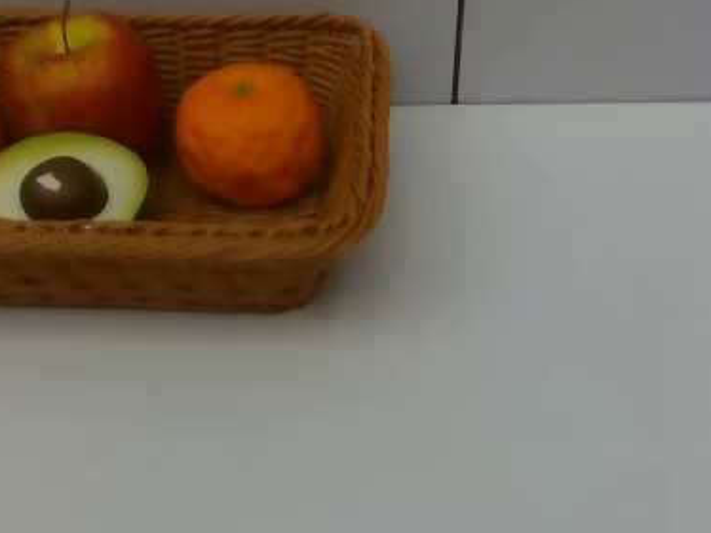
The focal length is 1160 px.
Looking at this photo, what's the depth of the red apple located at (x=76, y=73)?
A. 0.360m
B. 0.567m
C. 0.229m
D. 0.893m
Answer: B
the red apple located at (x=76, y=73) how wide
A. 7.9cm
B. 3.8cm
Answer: A
